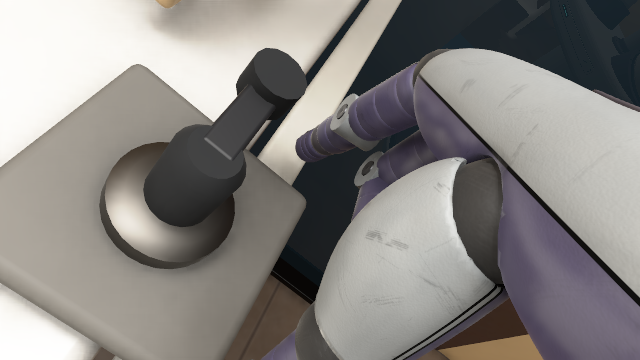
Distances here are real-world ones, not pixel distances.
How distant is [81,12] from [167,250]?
0.442 ft

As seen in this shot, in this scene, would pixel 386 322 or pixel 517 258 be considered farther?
pixel 386 322

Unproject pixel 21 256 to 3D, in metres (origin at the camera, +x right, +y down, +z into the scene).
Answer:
(-0.100, 0.026, 0.148)

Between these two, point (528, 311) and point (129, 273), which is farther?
point (129, 273)

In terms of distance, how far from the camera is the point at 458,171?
0.087m

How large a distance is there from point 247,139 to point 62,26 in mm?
123

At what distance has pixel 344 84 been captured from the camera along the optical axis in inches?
12.26

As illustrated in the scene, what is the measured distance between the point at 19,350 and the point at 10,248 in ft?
0.115

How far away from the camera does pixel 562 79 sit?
0.299 ft

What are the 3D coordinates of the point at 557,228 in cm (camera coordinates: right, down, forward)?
(3.4, 0.7, 6.2)

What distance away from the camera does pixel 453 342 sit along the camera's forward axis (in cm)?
139.5

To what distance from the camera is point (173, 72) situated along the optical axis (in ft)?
0.768

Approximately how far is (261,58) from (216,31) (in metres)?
0.111

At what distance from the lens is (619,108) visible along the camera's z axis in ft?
0.247

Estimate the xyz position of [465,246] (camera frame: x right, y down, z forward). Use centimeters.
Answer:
(2.6, 1.2, 8.0)

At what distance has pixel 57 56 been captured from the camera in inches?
7.91

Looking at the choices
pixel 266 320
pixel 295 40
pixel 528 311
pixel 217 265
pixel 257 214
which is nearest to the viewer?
pixel 528 311

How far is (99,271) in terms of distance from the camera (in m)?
0.160

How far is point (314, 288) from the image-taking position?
1263 millimetres

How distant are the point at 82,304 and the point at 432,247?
0.129 metres

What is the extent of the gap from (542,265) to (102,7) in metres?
0.238

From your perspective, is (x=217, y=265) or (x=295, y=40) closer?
(x=217, y=265)

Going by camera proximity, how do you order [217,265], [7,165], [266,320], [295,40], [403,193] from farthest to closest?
[266,320], [295,40], [217,265], [7,165], [403,193]
